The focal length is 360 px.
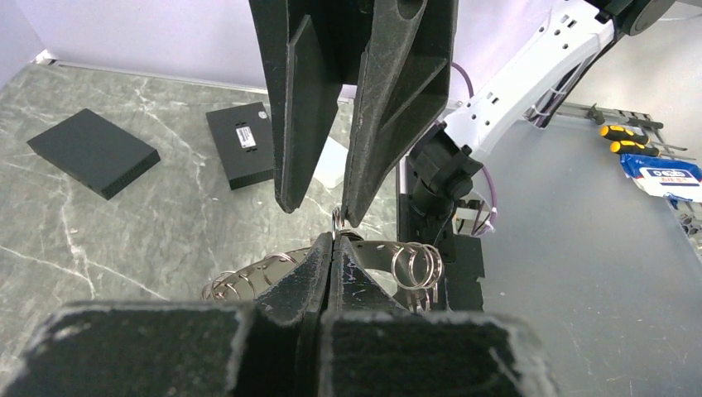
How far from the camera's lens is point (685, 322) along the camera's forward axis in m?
0.511

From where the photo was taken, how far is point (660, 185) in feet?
2.138

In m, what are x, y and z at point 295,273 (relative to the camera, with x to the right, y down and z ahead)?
(-0.015, 0.020, 0.099)

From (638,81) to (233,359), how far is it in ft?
3.304

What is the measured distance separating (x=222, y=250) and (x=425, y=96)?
407 mm

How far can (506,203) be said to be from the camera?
59.9 cm

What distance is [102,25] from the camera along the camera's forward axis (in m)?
0.660

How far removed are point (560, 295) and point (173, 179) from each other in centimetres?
60.3

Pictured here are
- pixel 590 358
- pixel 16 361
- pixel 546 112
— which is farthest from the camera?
pixel 546 112

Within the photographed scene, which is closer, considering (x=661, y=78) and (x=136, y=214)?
(x=136, y=214)

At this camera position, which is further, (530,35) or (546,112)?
(546,112)

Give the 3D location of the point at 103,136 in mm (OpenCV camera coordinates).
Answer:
(-387, -102, 556)

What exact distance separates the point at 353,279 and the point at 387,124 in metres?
0.069

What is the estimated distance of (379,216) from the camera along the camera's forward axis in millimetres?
557

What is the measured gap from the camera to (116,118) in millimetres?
613

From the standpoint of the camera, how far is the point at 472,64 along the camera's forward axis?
691mm

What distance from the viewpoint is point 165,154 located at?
1.900ft
